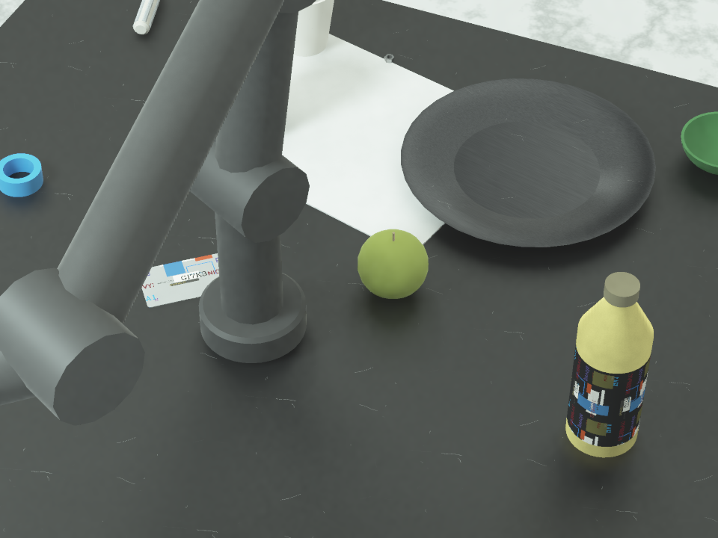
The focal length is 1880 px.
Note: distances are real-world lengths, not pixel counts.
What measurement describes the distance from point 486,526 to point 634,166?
49.1 cm

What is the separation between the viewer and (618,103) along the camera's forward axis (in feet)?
6.759

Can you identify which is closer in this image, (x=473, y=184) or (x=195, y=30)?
(x=195, y=30)

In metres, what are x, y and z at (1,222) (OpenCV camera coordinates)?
(-0.366, -0.048, 1.923)

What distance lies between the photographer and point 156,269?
1874 millimetres

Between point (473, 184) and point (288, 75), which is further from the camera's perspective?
point (473, 184)

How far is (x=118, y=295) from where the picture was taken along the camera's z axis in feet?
4.389

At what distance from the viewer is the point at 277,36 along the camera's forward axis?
1.558 meters

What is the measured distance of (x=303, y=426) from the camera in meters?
1.730

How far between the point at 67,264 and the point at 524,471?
0.534 m

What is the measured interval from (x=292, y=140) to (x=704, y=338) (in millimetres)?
496

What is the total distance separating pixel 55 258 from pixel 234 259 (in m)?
0.255

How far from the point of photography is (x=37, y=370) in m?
1.294

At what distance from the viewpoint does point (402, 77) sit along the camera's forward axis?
2089mm

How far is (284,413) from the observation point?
174.1 centimetres

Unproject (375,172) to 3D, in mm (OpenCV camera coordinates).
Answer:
(17, -102, 1976)

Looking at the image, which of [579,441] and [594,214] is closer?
[579,441]
